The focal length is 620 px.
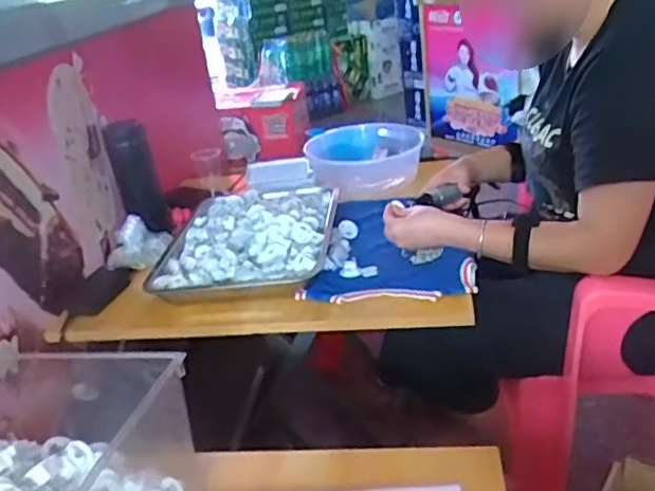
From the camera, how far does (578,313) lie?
0.896 metres

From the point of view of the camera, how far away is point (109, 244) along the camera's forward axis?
44.09 inches

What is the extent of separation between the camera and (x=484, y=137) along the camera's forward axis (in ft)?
7.739

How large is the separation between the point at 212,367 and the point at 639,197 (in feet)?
3.548

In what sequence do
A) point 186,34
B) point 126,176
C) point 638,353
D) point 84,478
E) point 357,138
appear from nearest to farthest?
point 84,478 < point 638,353 < point 126,176 < point 357,138 < point 186,34

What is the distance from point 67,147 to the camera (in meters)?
1.022

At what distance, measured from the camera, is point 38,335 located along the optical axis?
36.59 inches

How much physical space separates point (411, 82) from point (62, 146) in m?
1.792

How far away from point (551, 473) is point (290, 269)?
2.044ft

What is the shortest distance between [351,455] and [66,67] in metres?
0.747

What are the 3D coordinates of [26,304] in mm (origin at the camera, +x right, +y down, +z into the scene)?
(-427, 84, 906)

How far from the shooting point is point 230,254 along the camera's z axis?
0.957 metres

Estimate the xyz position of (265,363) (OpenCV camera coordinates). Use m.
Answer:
(-0.152, 0.289, 1.535)

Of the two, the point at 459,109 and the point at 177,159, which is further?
the point at 459,109

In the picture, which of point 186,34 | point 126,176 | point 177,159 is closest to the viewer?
point 126,176

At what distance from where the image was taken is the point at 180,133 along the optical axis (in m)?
1.777

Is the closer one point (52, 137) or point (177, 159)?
point (52, 137)

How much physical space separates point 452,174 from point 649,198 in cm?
39.7

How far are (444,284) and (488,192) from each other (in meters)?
0.439

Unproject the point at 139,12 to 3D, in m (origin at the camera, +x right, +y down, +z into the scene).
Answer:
(-0.441, -0.547, 1.481)

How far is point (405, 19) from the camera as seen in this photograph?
241.8 cm

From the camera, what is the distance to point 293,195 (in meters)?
1.171

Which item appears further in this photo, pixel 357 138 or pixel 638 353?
pixel 357 138
